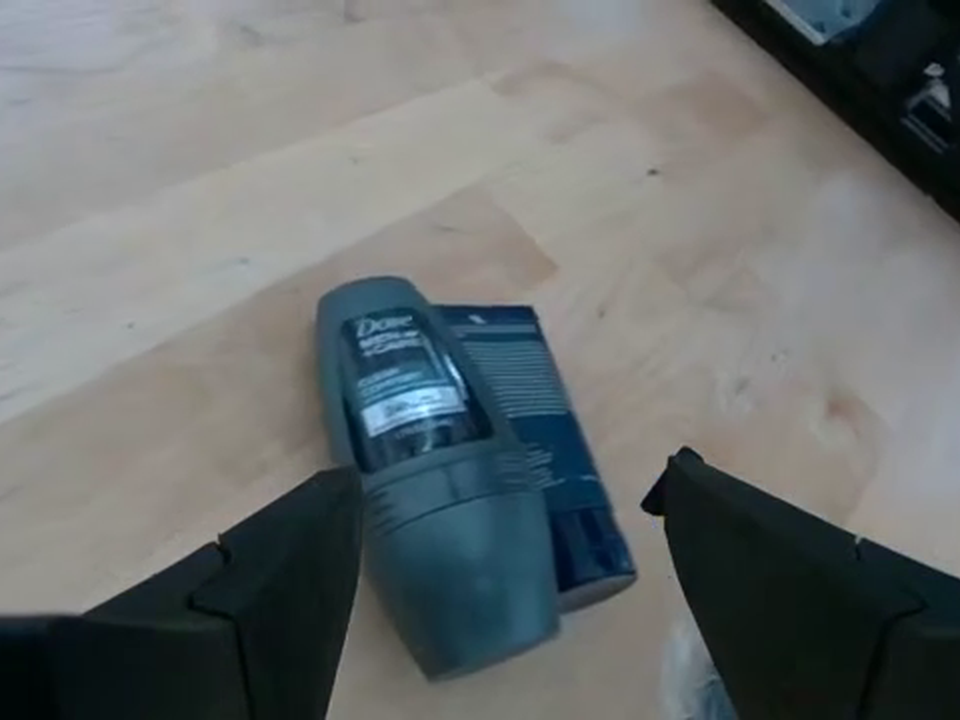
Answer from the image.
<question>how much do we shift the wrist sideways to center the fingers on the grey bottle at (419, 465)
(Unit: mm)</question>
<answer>Left 17 mm.</answer>
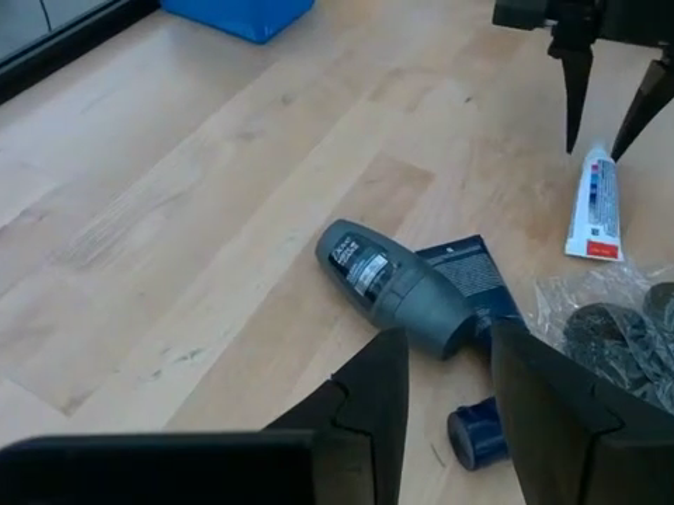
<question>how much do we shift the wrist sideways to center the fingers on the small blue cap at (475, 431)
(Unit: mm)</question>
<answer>Right 22 mm.</answer>
